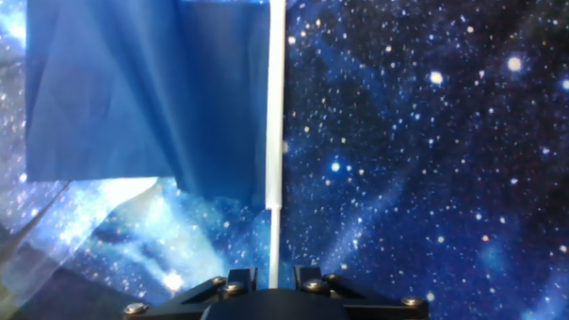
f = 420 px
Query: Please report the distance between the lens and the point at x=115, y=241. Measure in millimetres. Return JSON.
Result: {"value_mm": 275}
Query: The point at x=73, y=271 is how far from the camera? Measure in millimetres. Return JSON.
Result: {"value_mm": 273}
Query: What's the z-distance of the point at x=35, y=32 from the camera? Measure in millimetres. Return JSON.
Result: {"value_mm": 283}
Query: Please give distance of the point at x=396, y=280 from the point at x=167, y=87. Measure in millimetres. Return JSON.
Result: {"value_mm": 195}
